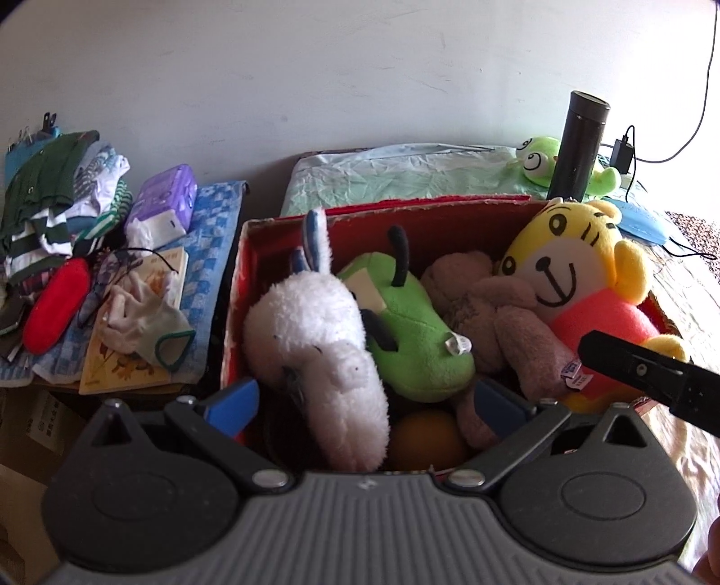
Which lies at a shorter distance from the camera: the fluffy white rabbit plush at (315, 347) or the yellow tiger plush at (571, 275)?
[A] the fluffy white rabbit plush
[B] the yellow tiger plush
-> A
Which lies at a shorter distance from the camera: the nubbly brown bear plush at (490, 315) or the purple tissue pack at (164, 205)?
[A] the purple tissue pack
[B] the nubbly brown bear plush
-> B
Which lies at a shorter distance from the camera: the orange ball at (425, 439) or the red cardboard box at (288, 234)?
[A] the red cardboard box
[B] the orange ball
-> B
